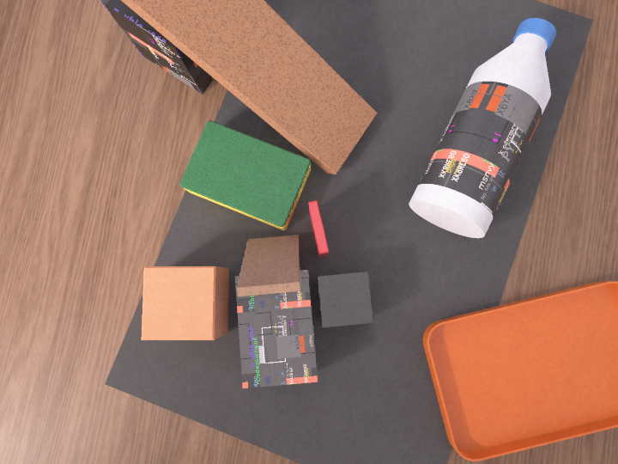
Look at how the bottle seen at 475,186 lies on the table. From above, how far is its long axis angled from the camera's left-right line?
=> 63 deg
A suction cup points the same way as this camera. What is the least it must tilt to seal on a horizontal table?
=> 7 deg
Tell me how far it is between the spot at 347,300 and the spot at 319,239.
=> 5cm
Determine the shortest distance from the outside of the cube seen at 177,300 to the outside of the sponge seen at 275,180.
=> 5cm
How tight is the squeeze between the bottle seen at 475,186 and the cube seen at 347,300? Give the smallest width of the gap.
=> 7cm
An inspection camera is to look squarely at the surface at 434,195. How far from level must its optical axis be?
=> 51 deg
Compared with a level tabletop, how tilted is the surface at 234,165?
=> 0 deg
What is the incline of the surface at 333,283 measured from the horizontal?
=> 0 deg
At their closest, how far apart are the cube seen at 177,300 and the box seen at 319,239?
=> 8cm
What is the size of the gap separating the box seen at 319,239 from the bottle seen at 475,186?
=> 7cm
